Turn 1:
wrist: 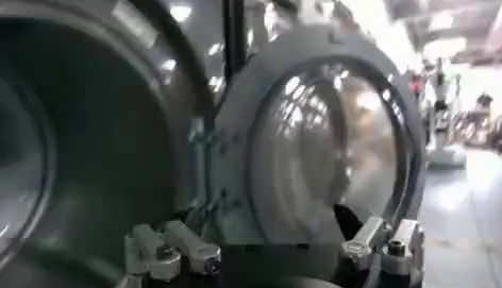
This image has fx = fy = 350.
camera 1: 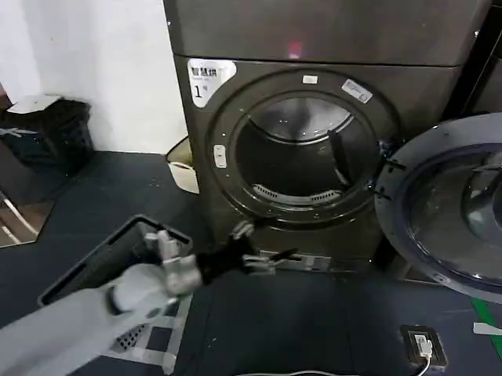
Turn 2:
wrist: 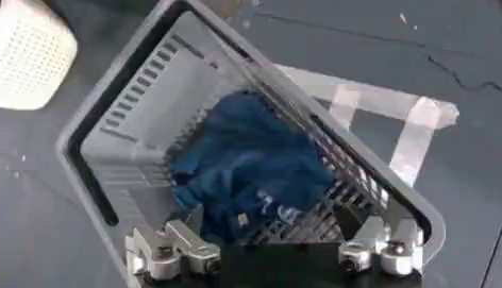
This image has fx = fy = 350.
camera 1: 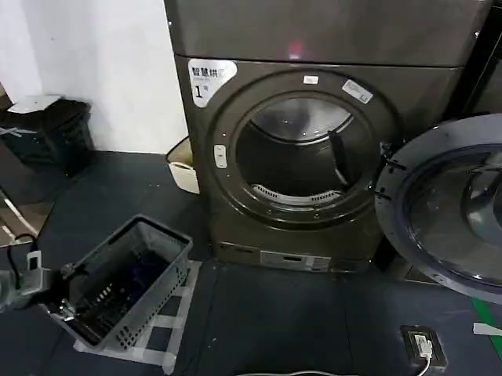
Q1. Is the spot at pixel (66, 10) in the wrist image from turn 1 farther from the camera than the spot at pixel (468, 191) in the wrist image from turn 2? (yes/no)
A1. No.

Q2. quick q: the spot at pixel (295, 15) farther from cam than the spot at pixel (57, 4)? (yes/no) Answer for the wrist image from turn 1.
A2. Yes.

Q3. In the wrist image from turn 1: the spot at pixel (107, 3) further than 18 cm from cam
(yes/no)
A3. Yes.

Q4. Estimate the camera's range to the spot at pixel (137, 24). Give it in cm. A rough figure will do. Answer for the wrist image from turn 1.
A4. 47 cm.

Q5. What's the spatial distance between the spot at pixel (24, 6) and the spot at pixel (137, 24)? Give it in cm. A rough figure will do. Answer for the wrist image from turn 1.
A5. 15 cm.

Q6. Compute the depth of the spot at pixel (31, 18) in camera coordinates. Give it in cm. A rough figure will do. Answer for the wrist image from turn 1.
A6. 36 cm.

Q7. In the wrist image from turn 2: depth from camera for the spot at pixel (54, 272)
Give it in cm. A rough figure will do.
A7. 76 cm.

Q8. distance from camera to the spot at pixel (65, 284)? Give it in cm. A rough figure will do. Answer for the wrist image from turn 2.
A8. 74 cm.

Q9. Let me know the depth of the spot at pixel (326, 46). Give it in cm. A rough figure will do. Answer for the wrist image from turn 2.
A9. 60 cm.

